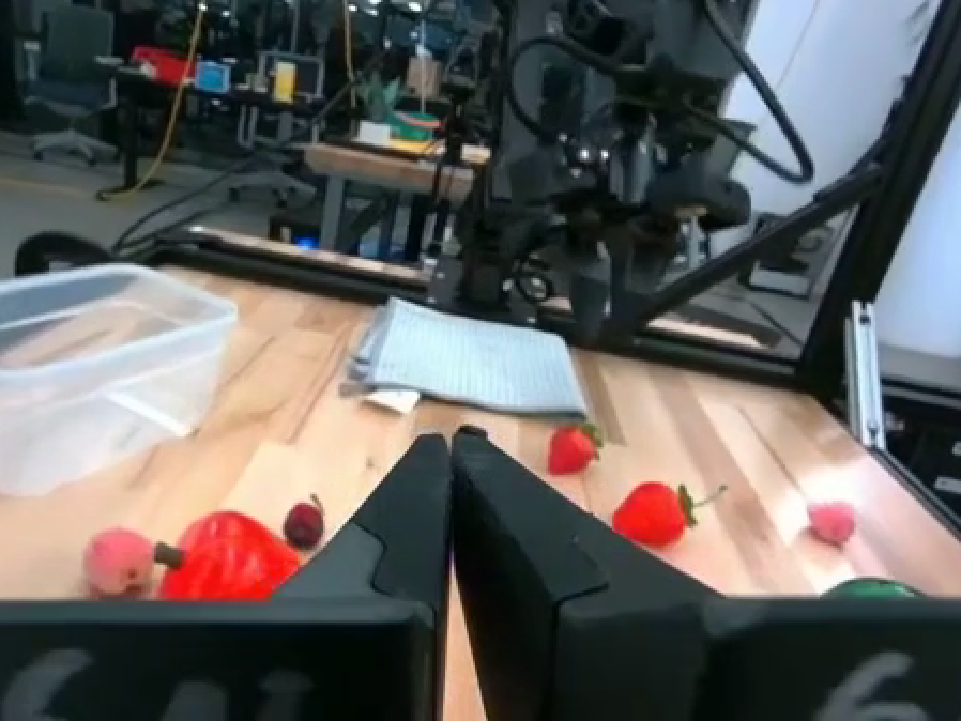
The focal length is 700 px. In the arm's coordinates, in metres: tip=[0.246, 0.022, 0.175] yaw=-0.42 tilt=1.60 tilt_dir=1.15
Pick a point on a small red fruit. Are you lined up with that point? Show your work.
Small red fruit: at (304, 525)
Going straight down, the gripper lands: below the image
Error right in the image ≈ -0.023 m
Error up in the image ≈ 0.232 m
Image right, in the arm's axes = (cos(yaw), sin(yaw)) = (cos(-0.42), sin(-0.42)) = (0.913, -0.408)
Image up, in the arm's axes = (-sin(yaw), cos(yaw)) = (0.408, 0.913)
Move = error right × image right + error up × image up = -0.023 × (0.913, -0.408) + 0.232 × (0.408, 0.913) = (0.074, 0.221) m
New position = tip + move = (0.246, 0.022) + (0.074, 0.221) = (0.320, 0.243) m
Distance to move = √(0.074² + 0.221²) = 0.233 m
Lined up (within 0.02 m)? 0.233 ≥ 0.02, so no
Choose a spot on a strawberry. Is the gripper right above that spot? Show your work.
Strawberry: at (653, 518)
Going straight down, the gripper lands: below the image
Error right in the image ≈ 0.187 m
Error up in the image ≈ 0.271 m
Image right, in the arm's axes = (cos(yaw), sin(yaw)) = (cos(-0.42), sin(-0.42)) = (0.913, -0.408)
Image up, in the arm's axes = (-sin(yaw), cos(yaw)) = (0.408, 0.913)
Move = error right × image right + error up × image up = 0.187 × (0.913, -0.408) + 0.271 × (0.408, 0.913) = (0.281, 0.171) m
New position = tip + move = (0.246, 0.022) + (0.281, 0.171) = (0.527, 0.193) m
Distance to move = √(0.281² + 0.171²) = 0.329 m
Lined up (within 0.02 m)? 0.329 ≥ 0.02, so no
